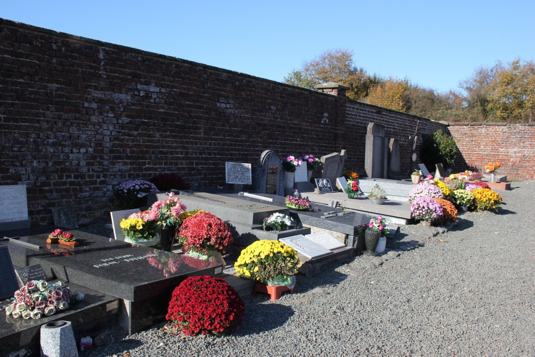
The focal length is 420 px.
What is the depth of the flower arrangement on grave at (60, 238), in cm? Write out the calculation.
Opposite edges: (46, 238), (78, 243)
Actual size ~ 36.5 cm
Size in pixels = sqrt((78 - 46)**2 + (243 - 238)**2) = 32 px
Depth = focal length * actual size / size in pixels = 420 * 36.5 / 32 = 479.1 cm
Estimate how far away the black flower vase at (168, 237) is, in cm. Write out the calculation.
Opposite edges: (168, 225), (166, 251)
Actual size ~ 33.8 cm
Size in pixels = sqrt((168 - 166)**2 + (251 - 225)**2) = 26 px
Depth = focal length * actual size / size in pixels = 420 * 33.8 / 26 = 546.0 cm
